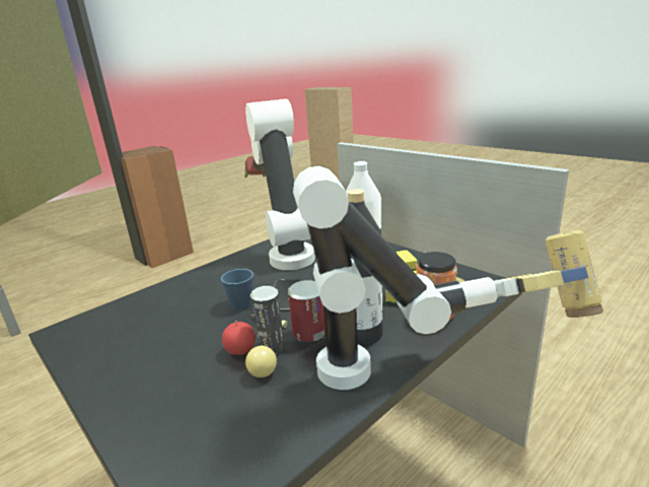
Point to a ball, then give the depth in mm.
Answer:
(261, 361), 792 mm

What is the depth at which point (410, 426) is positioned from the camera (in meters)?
1.52

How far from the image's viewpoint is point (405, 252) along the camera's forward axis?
120.4 centimetres

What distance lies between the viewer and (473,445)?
4.687 ft

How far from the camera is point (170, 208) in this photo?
2819mm

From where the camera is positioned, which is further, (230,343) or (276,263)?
(276,263)

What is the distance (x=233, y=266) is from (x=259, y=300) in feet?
1.54

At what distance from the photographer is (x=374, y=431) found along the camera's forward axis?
150.6cm

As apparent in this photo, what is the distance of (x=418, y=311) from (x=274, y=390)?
0.959ft

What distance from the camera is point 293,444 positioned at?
2.213 ft

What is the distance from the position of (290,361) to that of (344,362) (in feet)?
0.44

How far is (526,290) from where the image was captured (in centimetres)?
74.9

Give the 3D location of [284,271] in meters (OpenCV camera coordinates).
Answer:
(-0.112, 0.078, 1.219)

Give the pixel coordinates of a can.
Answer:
[268,318]

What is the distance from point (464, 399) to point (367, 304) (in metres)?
0.89

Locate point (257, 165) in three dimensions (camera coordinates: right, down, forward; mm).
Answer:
(-225, -257, 1455)

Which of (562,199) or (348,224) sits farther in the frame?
(562,199)

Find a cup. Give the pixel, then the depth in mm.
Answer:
[238,290], 1015 mm

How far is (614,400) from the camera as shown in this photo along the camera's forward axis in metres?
1.57

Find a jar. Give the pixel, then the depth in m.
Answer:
(573, 258), 0.783 m
